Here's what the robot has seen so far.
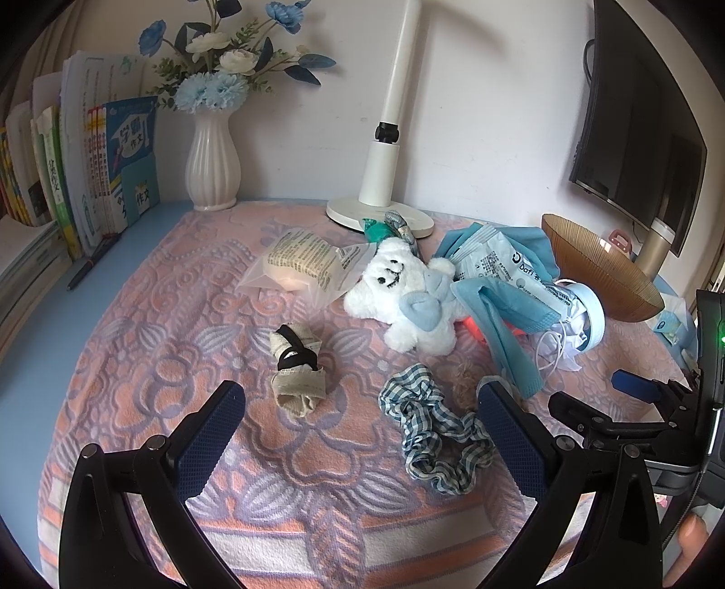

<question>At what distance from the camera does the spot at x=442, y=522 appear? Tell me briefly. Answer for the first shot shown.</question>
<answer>I'd estimate 10.7 cm.</answer>
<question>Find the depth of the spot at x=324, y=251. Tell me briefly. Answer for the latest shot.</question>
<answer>About 20.4 cm from the camera.</answer>
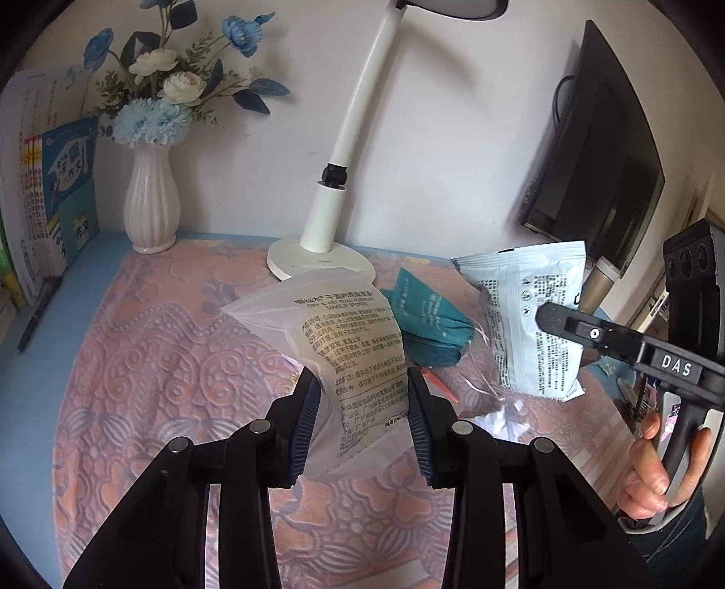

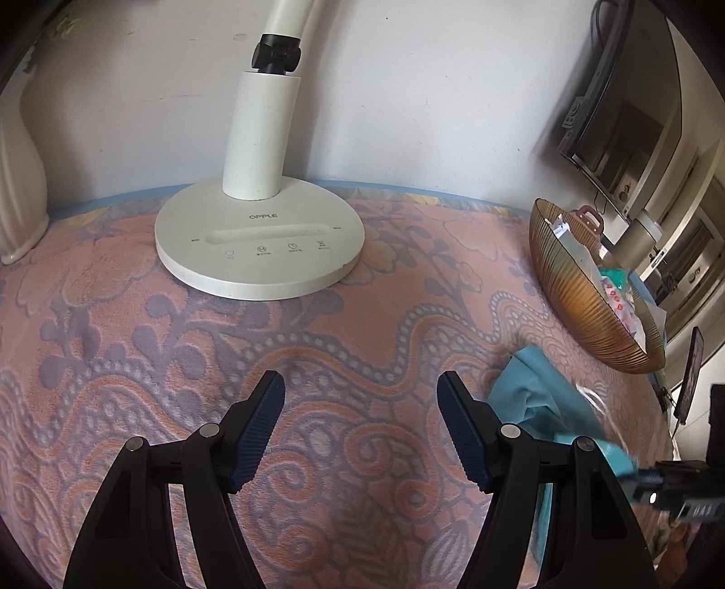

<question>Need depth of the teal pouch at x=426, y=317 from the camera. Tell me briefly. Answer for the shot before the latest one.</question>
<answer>It's about 33.4 cm away.</answer>
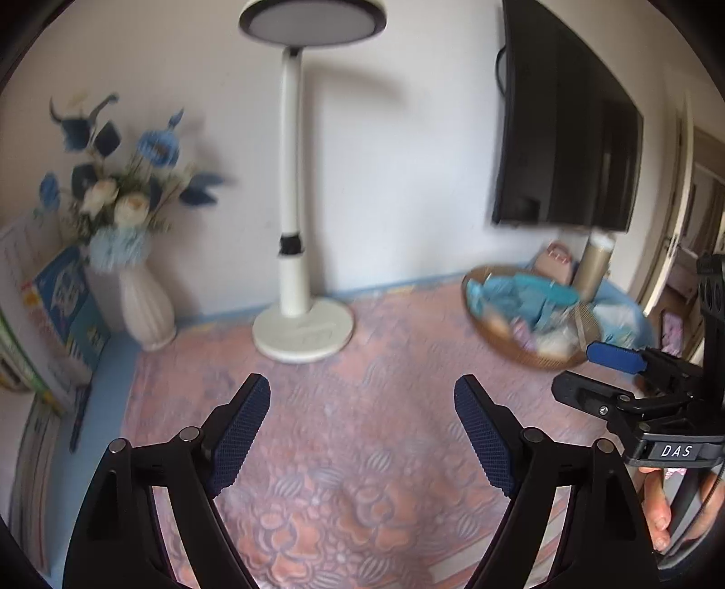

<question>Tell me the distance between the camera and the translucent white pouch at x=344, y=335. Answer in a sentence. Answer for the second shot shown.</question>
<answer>The camera is 11.1 cm from the translucent white pouch at x=344, y=335.</answer>
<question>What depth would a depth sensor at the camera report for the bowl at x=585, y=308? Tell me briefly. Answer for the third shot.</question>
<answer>Around 23.1 cm.</answer>
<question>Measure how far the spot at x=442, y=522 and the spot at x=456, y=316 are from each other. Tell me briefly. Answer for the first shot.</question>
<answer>Roughly 14.7 cm.</answer>
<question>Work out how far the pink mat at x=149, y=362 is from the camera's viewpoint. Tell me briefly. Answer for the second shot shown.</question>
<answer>The camera is 19.2 cm from the pink mat at x=149, y=362.</answer>
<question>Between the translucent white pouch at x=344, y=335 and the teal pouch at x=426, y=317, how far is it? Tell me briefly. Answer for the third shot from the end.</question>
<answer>approx 24.0 cm</answer>
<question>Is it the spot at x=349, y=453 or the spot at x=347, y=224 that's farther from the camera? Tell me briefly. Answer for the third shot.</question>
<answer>It would be the spot at x=347, y=224.</answer>
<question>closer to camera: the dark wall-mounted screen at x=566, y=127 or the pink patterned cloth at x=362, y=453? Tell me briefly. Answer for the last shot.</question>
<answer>That's the pink patterned cloth.</answer>
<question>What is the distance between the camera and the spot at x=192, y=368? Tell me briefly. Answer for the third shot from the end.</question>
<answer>It's roughly 20.9 cm from the lens.</answer>
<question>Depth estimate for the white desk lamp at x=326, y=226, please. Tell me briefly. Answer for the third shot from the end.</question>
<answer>Roughly 38.8 cm.</answer>
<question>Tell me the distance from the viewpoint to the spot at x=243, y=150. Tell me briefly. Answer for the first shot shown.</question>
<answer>The spot at x=243, y=150 sits about 38.8 cm away.</answer>
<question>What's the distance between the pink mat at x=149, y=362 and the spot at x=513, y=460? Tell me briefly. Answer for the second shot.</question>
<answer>Approximately 26.5 cm.</answer>
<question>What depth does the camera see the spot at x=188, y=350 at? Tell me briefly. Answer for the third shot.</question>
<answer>Roughly 12.4 cm.</answer>
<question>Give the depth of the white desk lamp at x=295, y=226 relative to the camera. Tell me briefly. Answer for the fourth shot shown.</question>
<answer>About 38.9 cm.</answer>
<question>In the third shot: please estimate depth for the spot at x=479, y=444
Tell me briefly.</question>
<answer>It's 6.7 cm away.</answer>
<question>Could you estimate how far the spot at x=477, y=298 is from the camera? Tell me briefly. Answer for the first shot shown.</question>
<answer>15.2 cm or so.</answer>
